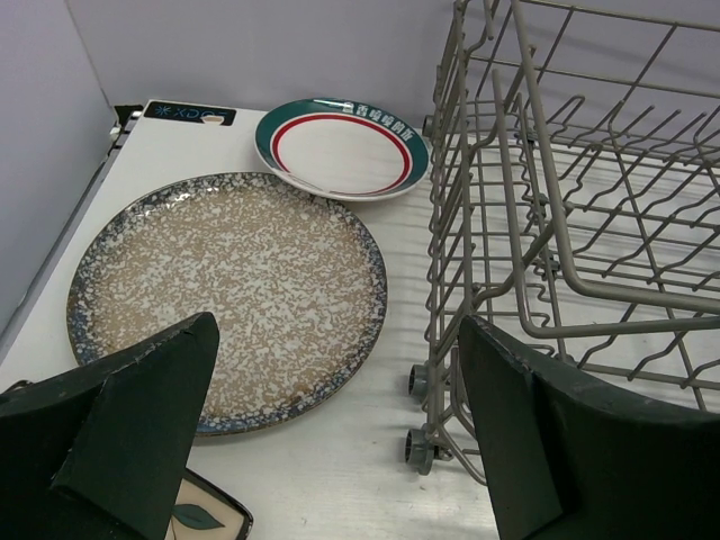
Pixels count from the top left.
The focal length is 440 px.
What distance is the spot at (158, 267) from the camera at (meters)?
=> approximately 0.406 m
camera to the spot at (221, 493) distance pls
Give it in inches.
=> approximately 11.7 in
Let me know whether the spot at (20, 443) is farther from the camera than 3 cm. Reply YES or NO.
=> YES
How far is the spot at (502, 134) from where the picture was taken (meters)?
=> approximately 0.254 m
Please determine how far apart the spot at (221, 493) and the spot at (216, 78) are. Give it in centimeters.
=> approximately 46.6 cm
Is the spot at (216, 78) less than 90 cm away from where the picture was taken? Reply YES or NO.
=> YES
